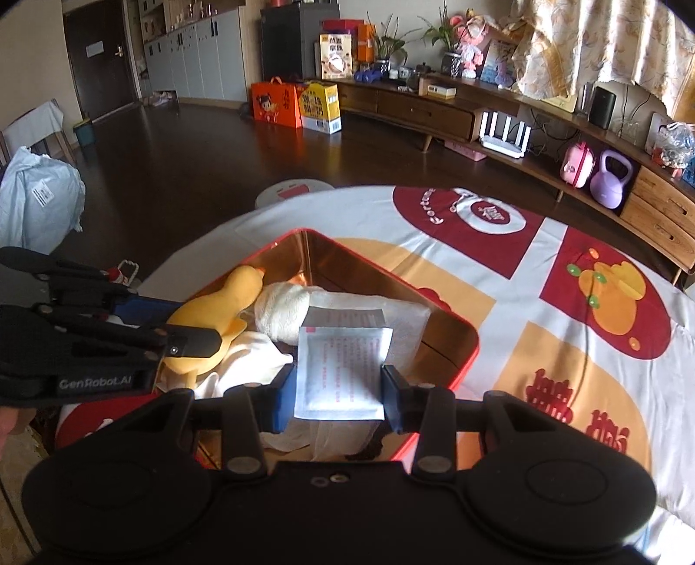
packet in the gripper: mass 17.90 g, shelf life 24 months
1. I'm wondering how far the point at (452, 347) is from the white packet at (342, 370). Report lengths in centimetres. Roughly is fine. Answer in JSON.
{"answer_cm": 13}
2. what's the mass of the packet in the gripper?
17.90 g
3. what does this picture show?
a black gripper holding a white packet above an open box of items on a cloth-covered table in a home-like room.
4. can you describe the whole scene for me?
a black gripper is holding a small white packet over an open box with a shiny coppery inside and a red rim, which also has a yellow toy and some white items in it. the box sits on a table with a white, red and tan patterned cloth, and another black gripper arm comes in from the left. behind it is a room with a dark floor, a long wooden sideboard covered in bits and pieces, and some cabinets.
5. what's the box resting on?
a table with a patterned cloth
